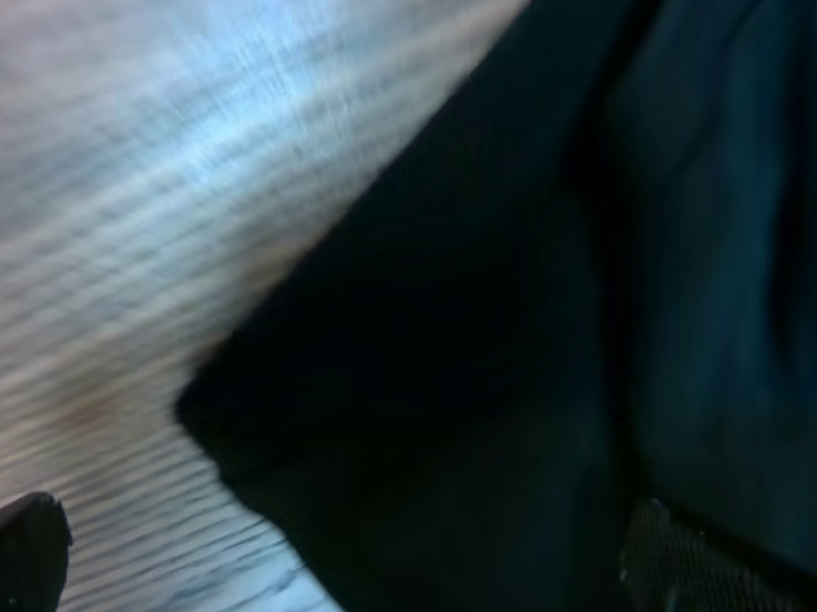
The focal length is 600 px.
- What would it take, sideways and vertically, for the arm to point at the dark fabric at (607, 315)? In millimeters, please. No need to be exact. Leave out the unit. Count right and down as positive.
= (53, -19)
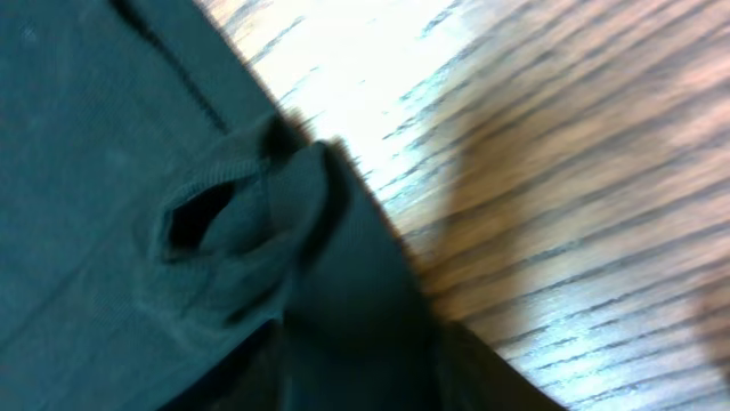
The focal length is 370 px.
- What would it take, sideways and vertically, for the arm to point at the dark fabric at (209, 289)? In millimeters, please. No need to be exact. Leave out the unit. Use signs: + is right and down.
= (-41, -8)
